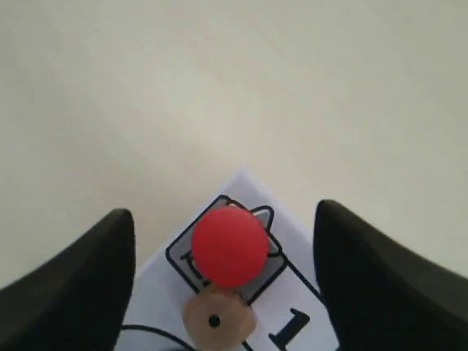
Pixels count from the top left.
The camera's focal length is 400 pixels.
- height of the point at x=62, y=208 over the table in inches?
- approx. 0.0 inches
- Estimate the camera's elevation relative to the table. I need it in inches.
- approx. 9.2 inches
